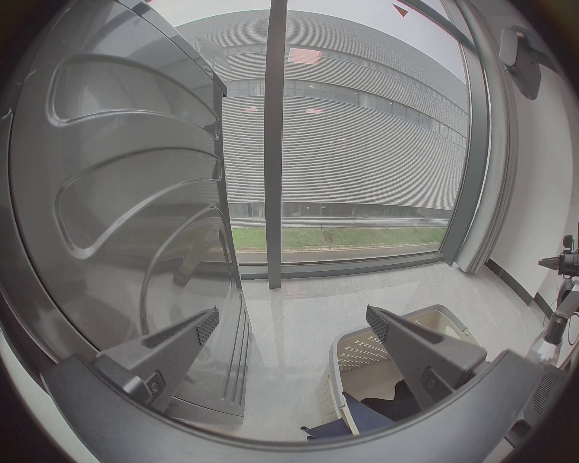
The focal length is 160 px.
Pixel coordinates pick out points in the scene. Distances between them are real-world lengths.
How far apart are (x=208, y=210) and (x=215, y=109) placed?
0.198m

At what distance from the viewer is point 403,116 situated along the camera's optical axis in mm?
622

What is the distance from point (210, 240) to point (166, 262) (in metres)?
0.122

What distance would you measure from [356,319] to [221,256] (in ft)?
2.244

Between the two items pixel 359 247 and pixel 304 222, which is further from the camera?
pixel 359 247

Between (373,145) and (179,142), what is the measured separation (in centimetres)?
86.0

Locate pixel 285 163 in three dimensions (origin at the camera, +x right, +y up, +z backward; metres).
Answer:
(-0.019, 0.325, -0.721)

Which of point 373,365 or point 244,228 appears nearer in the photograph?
point 373,365

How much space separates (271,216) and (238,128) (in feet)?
1.351

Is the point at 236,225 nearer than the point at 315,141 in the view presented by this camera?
No

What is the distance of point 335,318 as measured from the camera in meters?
0.669

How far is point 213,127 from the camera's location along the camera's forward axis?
0.240 metres

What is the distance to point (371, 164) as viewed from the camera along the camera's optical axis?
742 mm

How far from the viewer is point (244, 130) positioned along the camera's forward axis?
590 mm

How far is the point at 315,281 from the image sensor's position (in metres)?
0.903

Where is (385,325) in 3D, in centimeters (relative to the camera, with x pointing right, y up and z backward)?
(5.4, -5.3, -7.1)

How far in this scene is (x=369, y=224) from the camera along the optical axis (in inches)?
35.69

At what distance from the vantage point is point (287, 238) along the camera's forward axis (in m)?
0.902

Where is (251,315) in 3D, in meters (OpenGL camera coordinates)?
(-0.177, -0.399, -0.678)

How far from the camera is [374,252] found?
1.009 metres

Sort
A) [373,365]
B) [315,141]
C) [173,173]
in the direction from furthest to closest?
[315,141] > [373,365] > [173,173]

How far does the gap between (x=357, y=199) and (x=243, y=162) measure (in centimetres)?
62.1

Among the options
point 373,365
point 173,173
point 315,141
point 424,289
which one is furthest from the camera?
point 424,289
